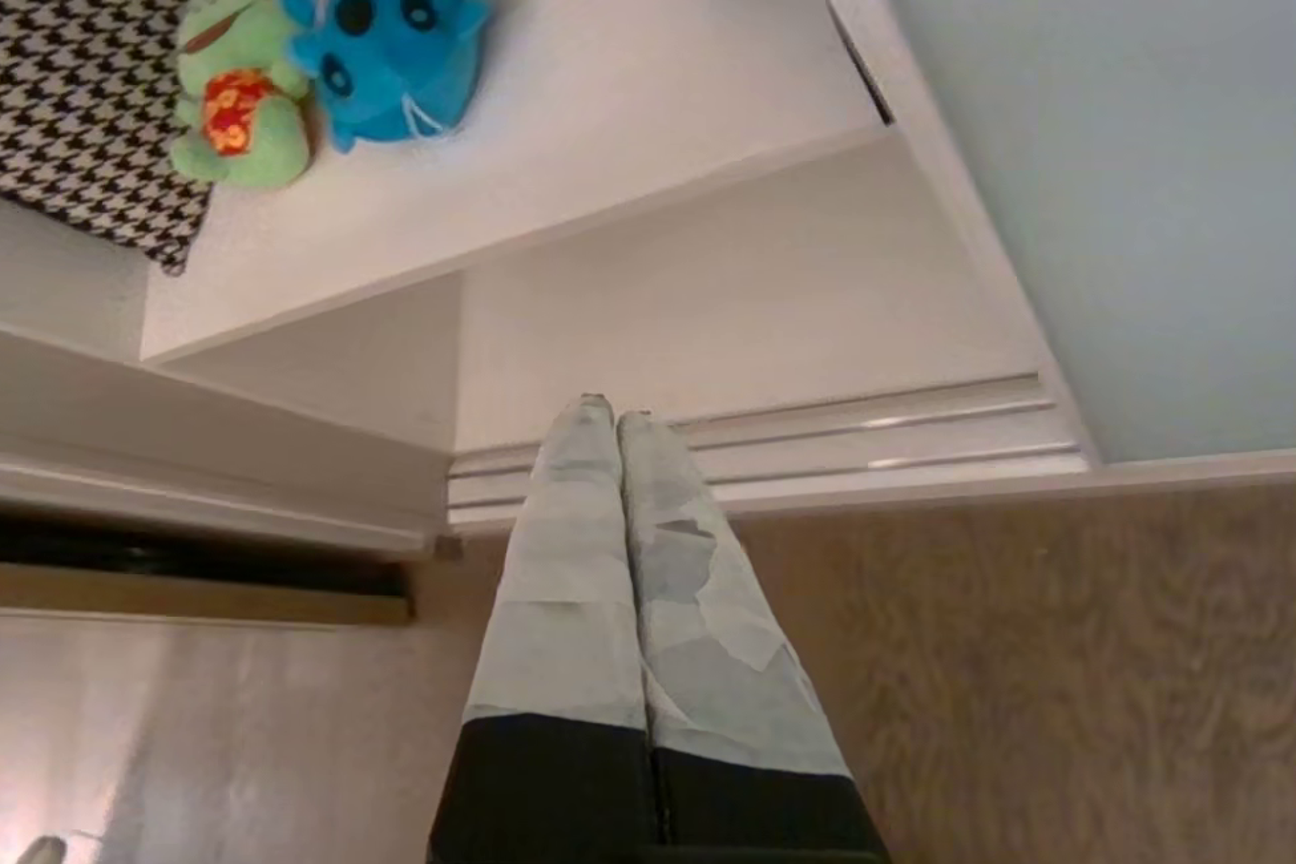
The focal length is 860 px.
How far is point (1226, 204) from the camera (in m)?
0.32
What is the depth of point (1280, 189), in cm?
30.5
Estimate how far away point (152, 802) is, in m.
1.62
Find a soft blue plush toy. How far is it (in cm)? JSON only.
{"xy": [388, 51], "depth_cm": 54.3}
